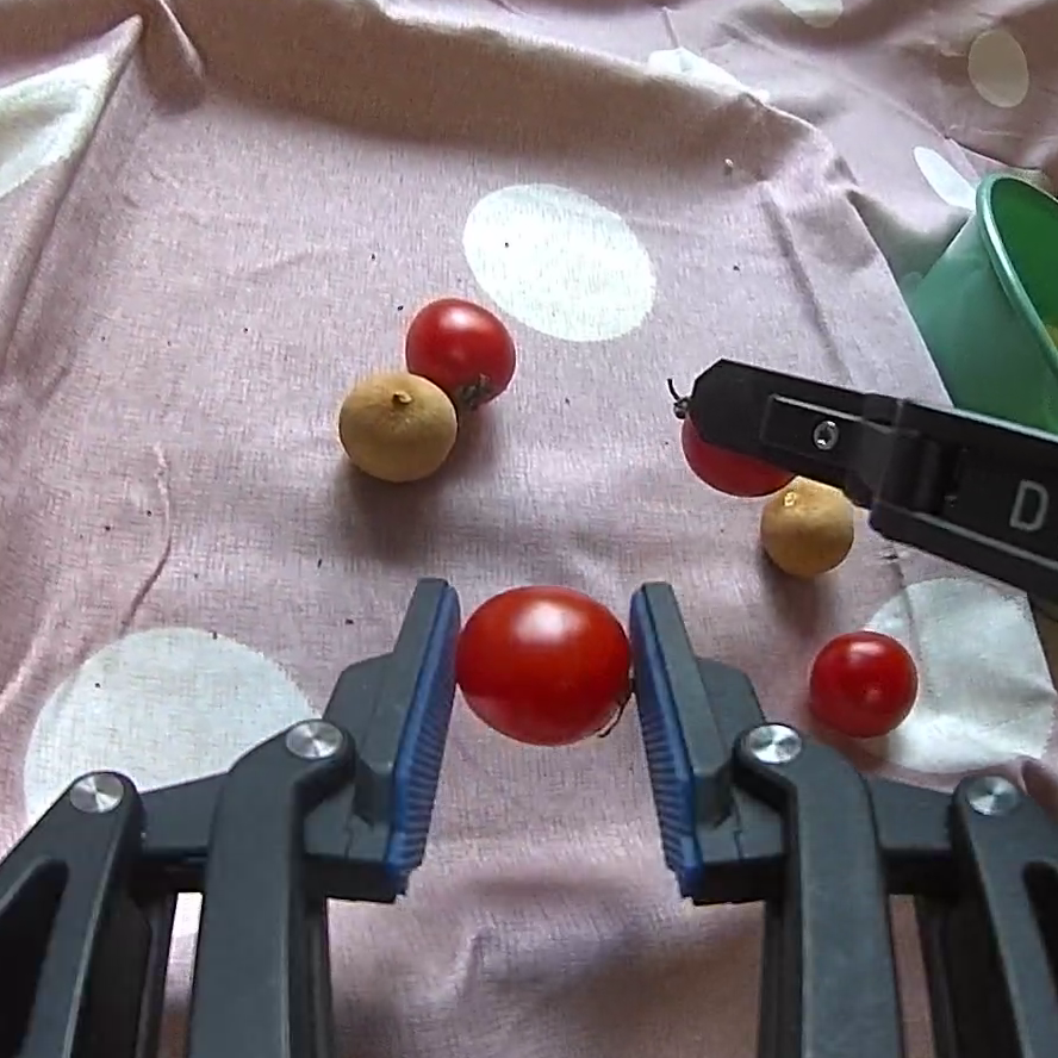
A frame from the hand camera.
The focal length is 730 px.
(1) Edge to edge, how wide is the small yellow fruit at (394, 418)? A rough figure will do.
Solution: 3 cm.
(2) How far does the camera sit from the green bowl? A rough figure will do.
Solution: 19 cm.
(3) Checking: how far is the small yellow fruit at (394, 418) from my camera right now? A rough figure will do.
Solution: 16 cm.
